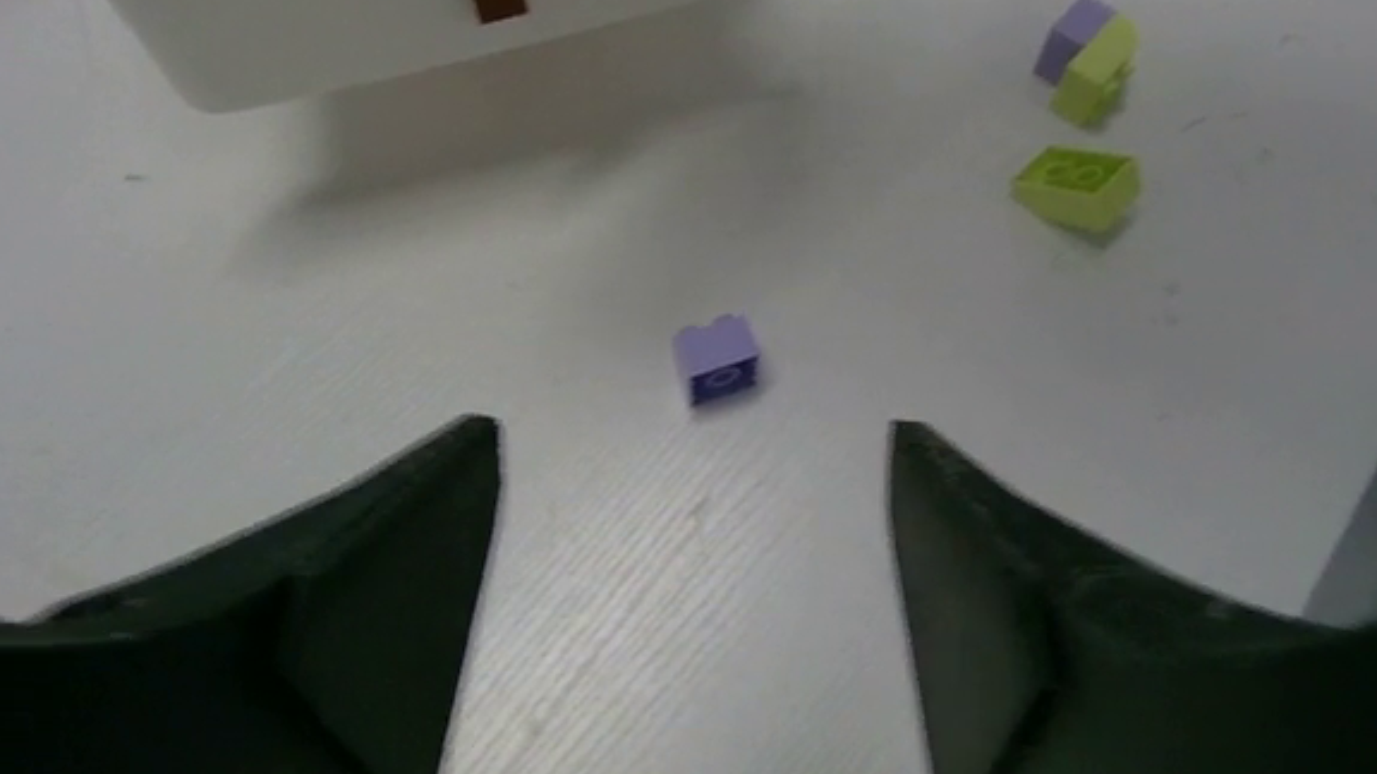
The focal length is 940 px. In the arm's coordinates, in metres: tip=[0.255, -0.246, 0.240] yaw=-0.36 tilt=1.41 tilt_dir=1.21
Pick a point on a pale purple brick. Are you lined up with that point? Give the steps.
Pale purple brick: pixel (1086, 15)
Going straight down, the gripper lands at: (698, 690)
Offset right in the image ~ 0.186 m
Offset up in the image ~ 0.309 m
Image right, in the arm's axes = (cos(yaw), sin(yaw)) = (cos(-0.36), sin(-0.36)) = (0.936, -0.352)
Image up, in the arm's axes = (-sin(yaw), cos(yaw)) = (0.352, 0.936)
Move = offset right * image right + offset up * image up = 0.186 * (0.936, -0.352) + 0.309 * (0.352, 0.936) = (0.283, 0.224) m
New position = tip + move = (0.255, -0.246) + (0.283, 0.224) = (0.538, -0.022) m
Length of the move = sqrt(0.283**2 + 0.224**2) = 0.361 m
Lined up (within 0.02 m)? 0.361 >= 0.02, so no
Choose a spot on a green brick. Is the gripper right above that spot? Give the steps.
Green brick: pixel (1074, 188)
Going straight down, the gripper lands at: (698, 690)
Offset right in the image ~ 0.168 m
Offset up in the image ~ 0.214 m
Image right, in the arm's axes = (cos(yaw), sin(yaw)) = (cos(-0.36), sin(-0.36)) = (0.936, -0.352)
Image up, in the arm's axes = (-sin(yaw), cos(yaw)) = (0.352, 0.936)
Move = offset right * image right + offset up * image up = 0.168 * (0.936, -0.352) + 0.214 * (0.352, 0.936) = (0.233, 0.141) m
New position = tip + move = (0.255, -0.246) + (0.233, 0.141) = (0.488, -0.105) m
Length of the move = sqrt(0.233**2 + 0.141**2) = 0.272 m
Lined up (within 0.02 m)? 0.272 >= 0.02, so no
